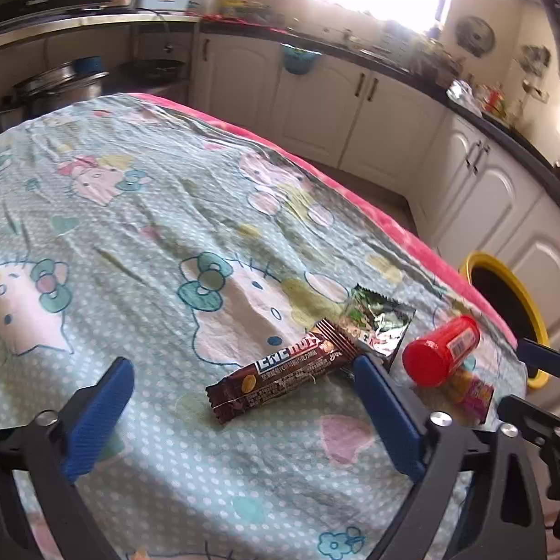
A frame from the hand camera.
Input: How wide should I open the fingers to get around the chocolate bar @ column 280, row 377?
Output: 2.2 centimetres.
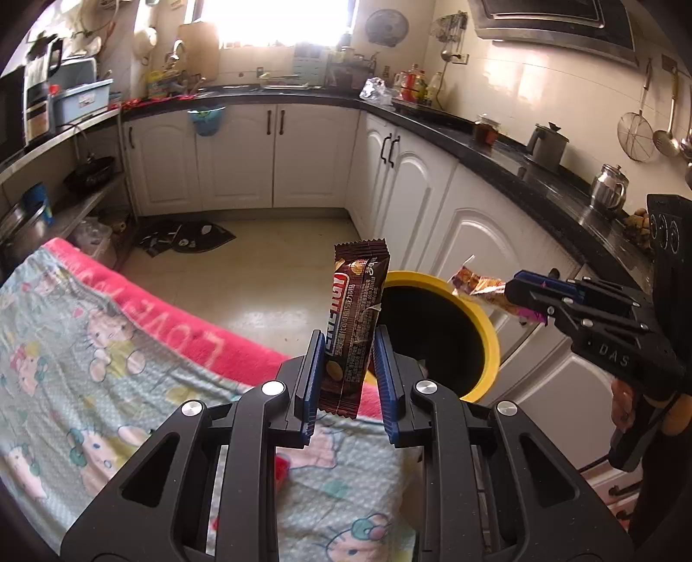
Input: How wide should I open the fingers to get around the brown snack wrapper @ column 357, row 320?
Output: 1.9 centimetres.
